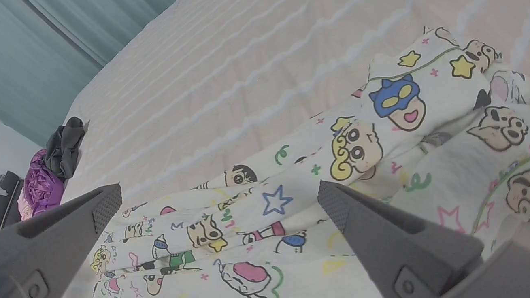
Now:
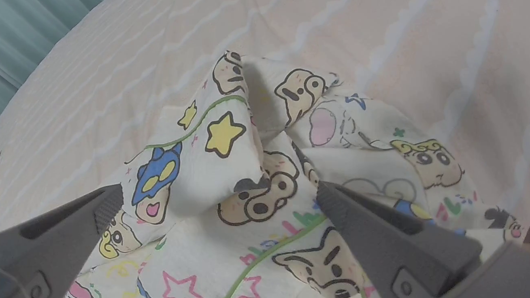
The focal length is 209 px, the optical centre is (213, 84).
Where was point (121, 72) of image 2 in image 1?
[260, 45]
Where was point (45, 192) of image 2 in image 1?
[168, 161]
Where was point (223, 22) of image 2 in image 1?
[378, 2]
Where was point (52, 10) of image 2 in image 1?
out of view
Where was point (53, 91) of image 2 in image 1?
[159, 66]
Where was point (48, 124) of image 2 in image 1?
[160, 95]
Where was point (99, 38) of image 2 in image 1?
[211, 17]
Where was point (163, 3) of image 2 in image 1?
out of view
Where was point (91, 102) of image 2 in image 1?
[224, 73]
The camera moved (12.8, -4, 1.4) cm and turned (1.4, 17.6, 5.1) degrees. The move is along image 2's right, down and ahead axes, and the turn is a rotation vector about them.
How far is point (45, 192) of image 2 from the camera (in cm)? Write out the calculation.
In image 1: (168, 161)
Lens distortion: too large to triangulate
Depth by eye ≈ 26.8 cm
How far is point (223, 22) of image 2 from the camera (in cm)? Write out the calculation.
In image 1: (378, 2)
Lens distortion: too large to triangulate
Depth by eye ≈ 28.8 cm
